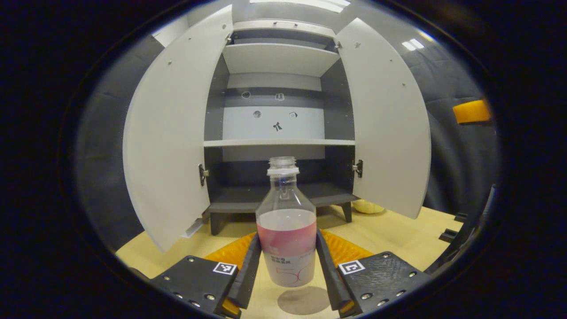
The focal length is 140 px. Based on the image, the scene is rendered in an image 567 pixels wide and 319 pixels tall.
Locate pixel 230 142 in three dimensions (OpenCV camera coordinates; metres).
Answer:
(-0.143, -0.059, 0.360)

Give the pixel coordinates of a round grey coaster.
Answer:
(304, 300)

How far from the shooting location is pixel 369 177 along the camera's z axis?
1.219 feet

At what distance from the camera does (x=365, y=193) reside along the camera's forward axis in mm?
386

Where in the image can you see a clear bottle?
(285, 208)

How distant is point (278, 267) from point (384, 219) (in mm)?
535

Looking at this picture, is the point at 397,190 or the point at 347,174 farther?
the point at 347,174

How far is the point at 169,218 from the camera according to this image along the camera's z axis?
169mm

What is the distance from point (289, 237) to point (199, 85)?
1.360 feet

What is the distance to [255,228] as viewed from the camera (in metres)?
0.468

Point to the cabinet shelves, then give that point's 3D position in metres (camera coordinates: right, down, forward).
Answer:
[279, 142], at (-0.011, -0.057, 0.379)

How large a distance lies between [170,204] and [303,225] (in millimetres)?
232

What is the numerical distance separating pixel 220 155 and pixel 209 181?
7.18 inches

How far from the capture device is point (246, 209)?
0.380 metres

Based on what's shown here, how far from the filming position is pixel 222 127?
0.621 meters

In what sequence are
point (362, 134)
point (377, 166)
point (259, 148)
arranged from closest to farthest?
point (377, 166), point (362, 134), point (259, 148)

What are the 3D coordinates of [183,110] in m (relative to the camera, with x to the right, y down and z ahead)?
(-0.214, -0.124, 0.229)

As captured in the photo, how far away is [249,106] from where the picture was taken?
0.651 m

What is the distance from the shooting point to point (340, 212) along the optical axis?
0.552 meters

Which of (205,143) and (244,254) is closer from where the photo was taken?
(244,254)
